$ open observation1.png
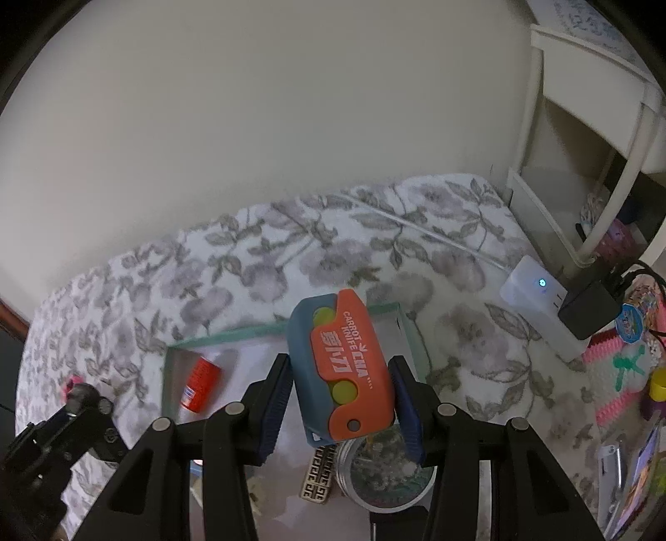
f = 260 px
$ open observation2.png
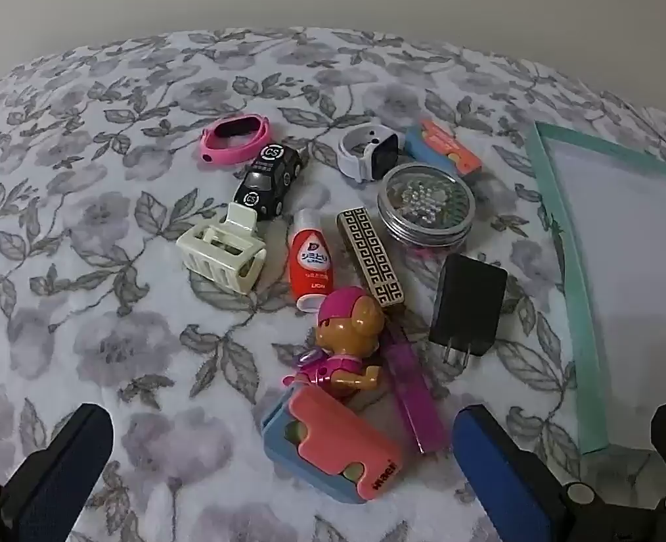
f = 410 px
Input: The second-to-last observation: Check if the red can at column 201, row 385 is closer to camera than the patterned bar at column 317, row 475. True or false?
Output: False
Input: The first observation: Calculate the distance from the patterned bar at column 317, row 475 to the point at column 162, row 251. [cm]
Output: approx 38.2 cm
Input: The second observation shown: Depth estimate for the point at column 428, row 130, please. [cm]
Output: The depth is 33.5 cm.
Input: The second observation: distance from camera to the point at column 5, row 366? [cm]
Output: I'd say 22.1 cm.
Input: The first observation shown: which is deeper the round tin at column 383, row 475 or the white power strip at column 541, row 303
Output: The white power strip is the farther one.
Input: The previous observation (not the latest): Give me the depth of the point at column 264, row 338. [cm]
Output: It's 22.5 cm away.
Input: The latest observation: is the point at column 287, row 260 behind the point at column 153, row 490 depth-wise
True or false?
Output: True
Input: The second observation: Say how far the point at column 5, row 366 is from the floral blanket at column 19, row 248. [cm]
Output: About 11.7 cm, straight-line.
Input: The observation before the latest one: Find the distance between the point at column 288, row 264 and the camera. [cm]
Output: The depth is 28.2 cm.
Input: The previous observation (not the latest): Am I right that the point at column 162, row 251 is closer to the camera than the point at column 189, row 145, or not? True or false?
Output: False
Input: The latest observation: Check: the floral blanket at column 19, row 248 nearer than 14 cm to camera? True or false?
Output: False
